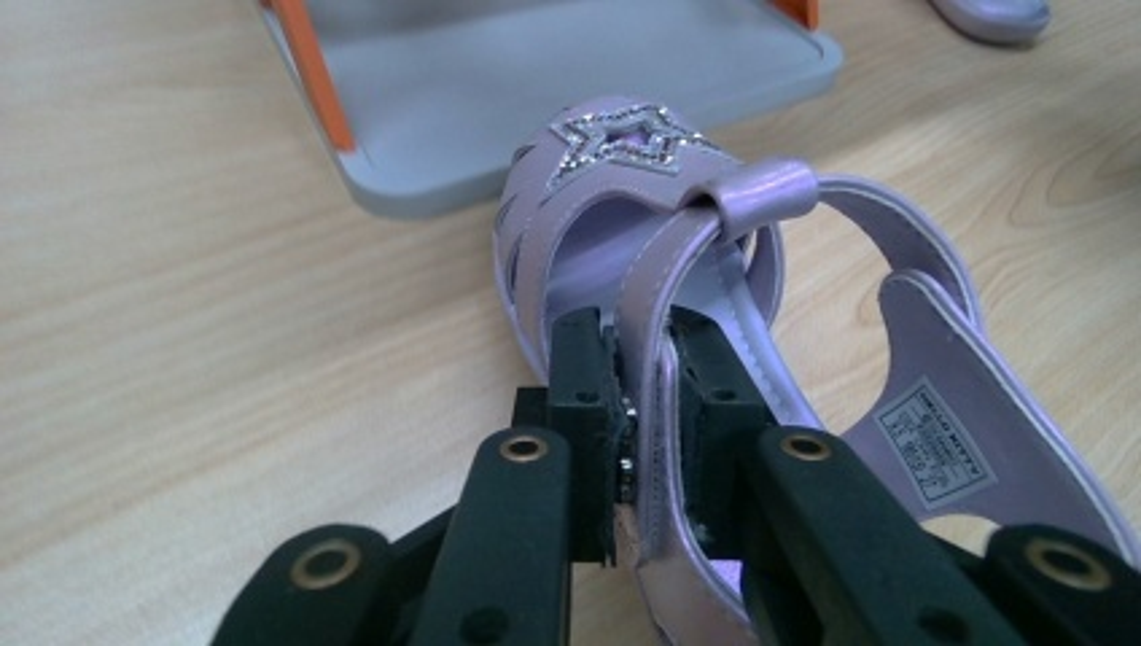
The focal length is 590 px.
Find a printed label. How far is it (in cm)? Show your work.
Location: (929, 437)
Endpoints: (903, 393), (962, 495)
Size in the image = √((962 - 903)² + (495 - 393)²) = 118 px
Physical size ≈ 2.3 cm
Distance = focal length × physical size / size in the image = 590 × 2.3 / 118 = 11.5 cm
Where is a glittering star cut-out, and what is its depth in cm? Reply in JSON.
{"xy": [631, 138], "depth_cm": 14.5}
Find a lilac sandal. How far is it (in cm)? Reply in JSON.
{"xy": [679, 246], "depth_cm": 8.8}
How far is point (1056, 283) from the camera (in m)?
0.221
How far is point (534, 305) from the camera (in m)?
0.132
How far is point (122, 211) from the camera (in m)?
0.199
